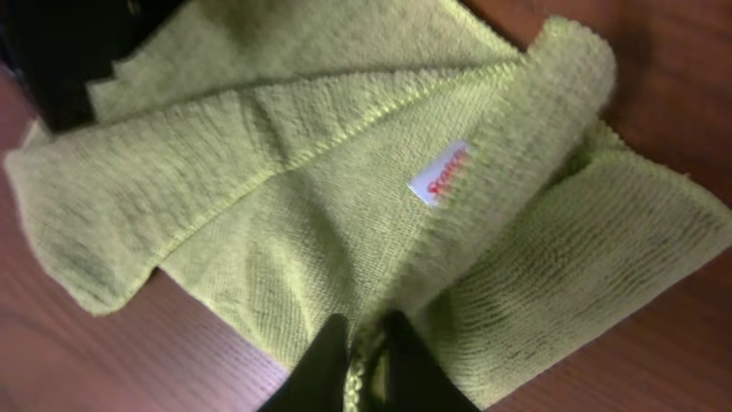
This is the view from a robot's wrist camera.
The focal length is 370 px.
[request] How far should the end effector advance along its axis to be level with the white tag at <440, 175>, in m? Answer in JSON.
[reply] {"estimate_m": 0.052}
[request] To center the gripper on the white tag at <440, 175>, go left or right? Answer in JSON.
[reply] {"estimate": "right"}
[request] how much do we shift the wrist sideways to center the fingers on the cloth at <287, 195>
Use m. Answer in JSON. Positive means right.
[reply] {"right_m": -0.031}
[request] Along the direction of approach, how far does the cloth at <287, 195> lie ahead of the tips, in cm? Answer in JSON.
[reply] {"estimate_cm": 6.9}
